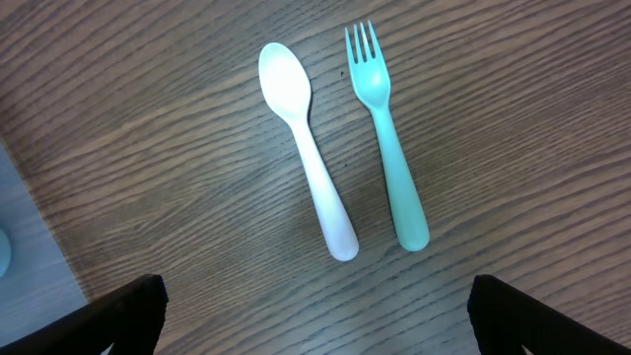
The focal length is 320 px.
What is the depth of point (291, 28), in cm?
22.4
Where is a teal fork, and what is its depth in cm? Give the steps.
Position in the image: (369, 70)
Endpoints: (356, 25), (414, 250)
Apparent size = √((414 - 356)² + (250 - 25)²) = 232 px
Physical size ≈ 16.3 cm
Distance = focal length × physical size / apparent size = 320 × 16.3 / 232 = 22.5 cm
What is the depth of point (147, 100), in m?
0.237
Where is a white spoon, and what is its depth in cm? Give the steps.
Position in the image: (286, 85)
Endpoints: (268, 45), (356, 254)
Apparent size = √((356 - 268)² + (254 - 45)²) = 227 px
Physical size ≈ 15.8 cm
Distance = focal length × physical size / apparent size = 320 × 15.8 / 227 = 22.3 cm
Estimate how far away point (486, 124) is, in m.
0.220
